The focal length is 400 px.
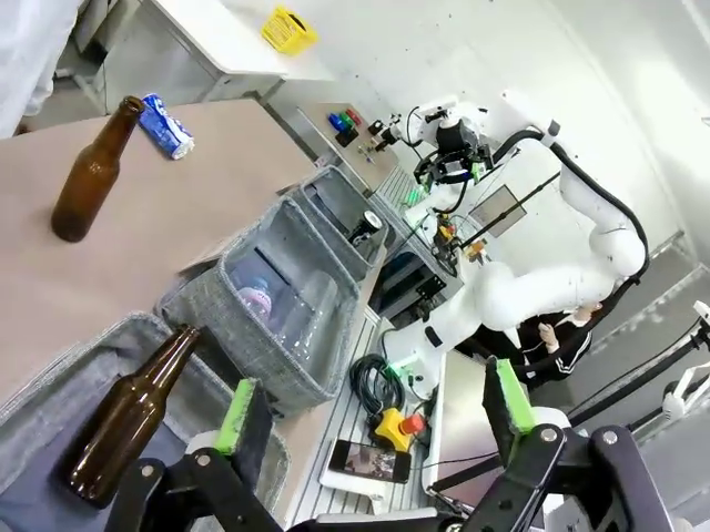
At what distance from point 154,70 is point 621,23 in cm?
313.1

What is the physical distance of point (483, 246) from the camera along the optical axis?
268.9cm

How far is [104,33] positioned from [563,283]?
99.97 inches

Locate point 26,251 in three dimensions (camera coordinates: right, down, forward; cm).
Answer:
(-36.4, -2.3, 33.8)

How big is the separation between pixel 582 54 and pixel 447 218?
1924 millimetres

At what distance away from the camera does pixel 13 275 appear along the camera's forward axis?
1.026 ft

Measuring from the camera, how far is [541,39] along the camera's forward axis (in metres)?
2.589

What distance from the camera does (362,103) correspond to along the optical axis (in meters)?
3.133

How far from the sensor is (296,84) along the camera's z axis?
3154 mm

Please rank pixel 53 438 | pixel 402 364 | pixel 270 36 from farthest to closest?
pixel 270 36 → pixel 402 364 → pixel 53 438

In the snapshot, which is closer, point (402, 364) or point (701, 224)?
point (402, 364)

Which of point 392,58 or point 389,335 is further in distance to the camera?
point 392,58

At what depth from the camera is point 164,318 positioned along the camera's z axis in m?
0.449

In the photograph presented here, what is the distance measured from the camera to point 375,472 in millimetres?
670

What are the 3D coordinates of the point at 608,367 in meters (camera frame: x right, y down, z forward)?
(2.089, 0.788, 2.805)

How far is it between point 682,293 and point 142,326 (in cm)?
387.6

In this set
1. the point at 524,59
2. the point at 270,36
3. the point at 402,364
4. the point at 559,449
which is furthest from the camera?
the point at 524,59

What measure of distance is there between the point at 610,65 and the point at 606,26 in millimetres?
373

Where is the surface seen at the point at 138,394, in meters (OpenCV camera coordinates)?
(-0.181, 0.102, 0.291)

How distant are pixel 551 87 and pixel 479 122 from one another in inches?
105.58

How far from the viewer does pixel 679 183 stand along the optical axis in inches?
107.59

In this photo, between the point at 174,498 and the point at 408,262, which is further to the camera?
the point at 408,262

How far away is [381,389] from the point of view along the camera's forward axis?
37.75 inches
